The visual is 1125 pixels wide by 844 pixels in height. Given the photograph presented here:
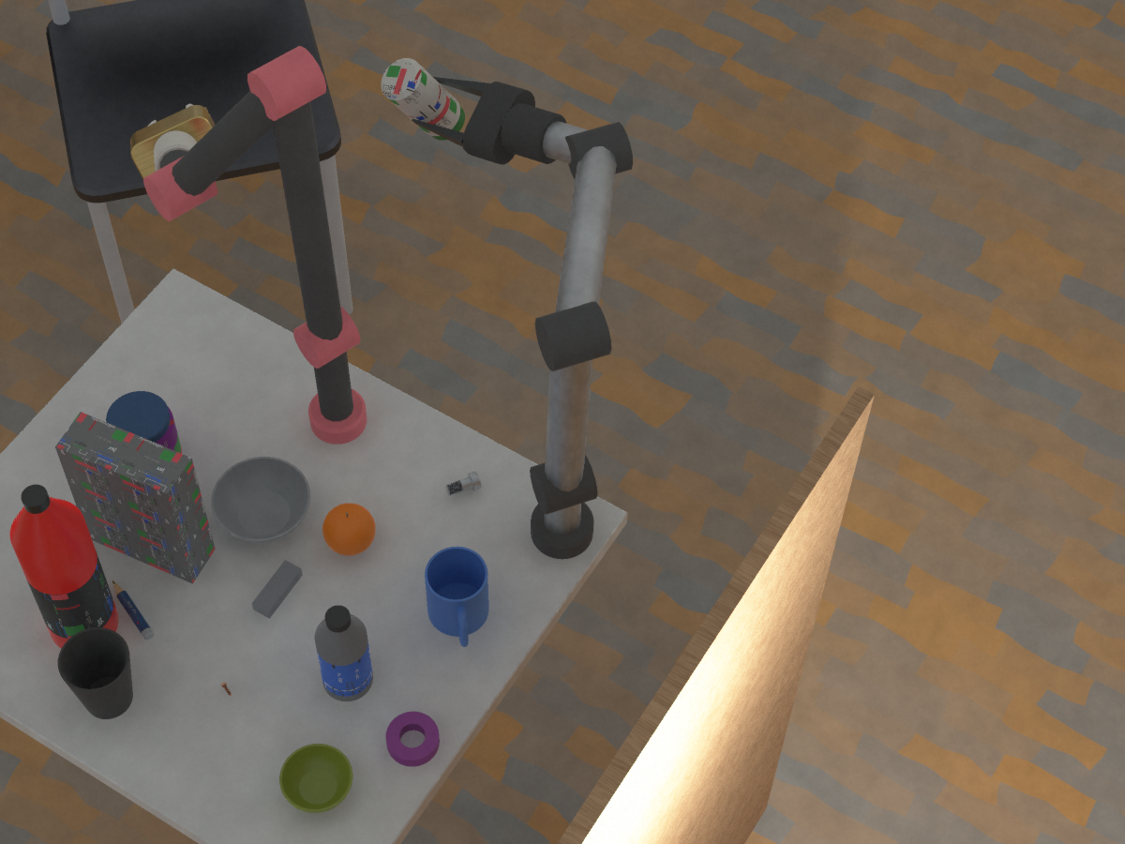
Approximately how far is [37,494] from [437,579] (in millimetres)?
527

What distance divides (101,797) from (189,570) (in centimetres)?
73.5

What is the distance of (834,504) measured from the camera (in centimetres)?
228.2

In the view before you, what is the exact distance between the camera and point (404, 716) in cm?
245.6

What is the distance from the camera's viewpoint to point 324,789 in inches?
95.19

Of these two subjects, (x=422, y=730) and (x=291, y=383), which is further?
(x=291, y=383)

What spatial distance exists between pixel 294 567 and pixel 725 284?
1.37 meters

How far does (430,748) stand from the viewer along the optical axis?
243.3 centimetres

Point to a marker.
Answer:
(133,612)

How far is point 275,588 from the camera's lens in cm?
255.4

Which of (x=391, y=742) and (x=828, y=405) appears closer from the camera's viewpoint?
(x=391, y=742)

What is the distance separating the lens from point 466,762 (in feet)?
10.36

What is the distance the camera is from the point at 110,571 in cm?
258.3

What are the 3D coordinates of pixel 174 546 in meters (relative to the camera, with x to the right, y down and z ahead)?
(-0.486, 0.156, 2.503)

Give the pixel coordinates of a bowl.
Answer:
(261, 499)

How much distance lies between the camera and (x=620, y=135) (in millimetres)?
2481

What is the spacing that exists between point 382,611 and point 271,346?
1.482ft

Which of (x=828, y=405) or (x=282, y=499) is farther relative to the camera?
(x=828, y=405)

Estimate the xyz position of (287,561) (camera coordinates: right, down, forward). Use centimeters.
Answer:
(-35.5, 18.0, 257.6)
